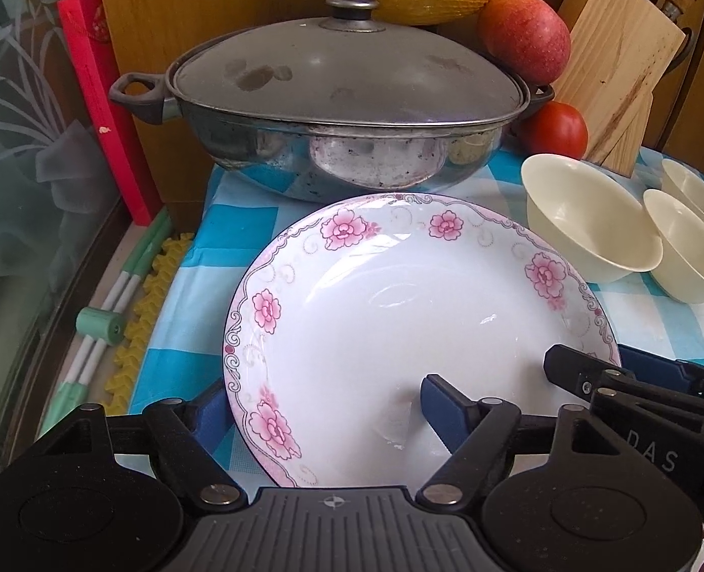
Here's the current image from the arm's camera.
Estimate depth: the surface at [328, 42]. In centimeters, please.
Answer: Somewhere near 20.8 centimeters.
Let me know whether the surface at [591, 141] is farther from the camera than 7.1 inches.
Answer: yes
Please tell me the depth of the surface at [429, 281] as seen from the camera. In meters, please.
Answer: Roughly 0.201 meters from the viewpoint.
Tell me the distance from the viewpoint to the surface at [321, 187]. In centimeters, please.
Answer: 21.0 centimeters, roughly.
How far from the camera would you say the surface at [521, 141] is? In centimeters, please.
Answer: It's roughly 31.8 centimeters from the lens.
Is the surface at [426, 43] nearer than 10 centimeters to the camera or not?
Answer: no
